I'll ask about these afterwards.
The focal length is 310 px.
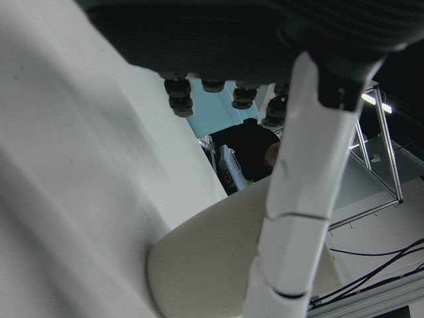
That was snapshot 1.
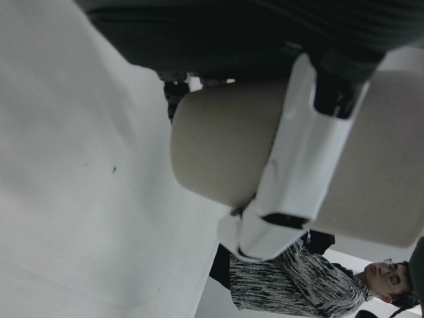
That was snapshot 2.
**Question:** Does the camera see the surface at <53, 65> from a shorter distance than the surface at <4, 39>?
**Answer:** No

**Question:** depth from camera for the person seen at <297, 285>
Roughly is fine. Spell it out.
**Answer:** Forty-seven inches

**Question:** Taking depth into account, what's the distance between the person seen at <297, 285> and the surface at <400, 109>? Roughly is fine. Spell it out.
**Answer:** Forty-nine inches

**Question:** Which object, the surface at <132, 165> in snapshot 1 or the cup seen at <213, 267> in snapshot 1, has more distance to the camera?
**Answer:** The surface at <132, 165> in snapshot 1

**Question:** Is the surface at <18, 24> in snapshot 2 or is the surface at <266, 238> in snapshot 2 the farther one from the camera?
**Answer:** The surface at <18, 24> in snapshot 2

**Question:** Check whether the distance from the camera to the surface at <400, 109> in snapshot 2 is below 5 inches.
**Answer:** Yes

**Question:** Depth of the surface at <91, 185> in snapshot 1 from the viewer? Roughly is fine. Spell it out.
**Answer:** Seven inches

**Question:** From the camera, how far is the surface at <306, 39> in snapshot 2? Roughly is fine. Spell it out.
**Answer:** Three inches

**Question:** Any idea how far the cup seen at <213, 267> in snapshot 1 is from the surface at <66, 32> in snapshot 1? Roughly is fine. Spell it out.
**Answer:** Eight inches

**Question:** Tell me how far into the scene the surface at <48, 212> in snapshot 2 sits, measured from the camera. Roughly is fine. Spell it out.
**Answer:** Ten inches

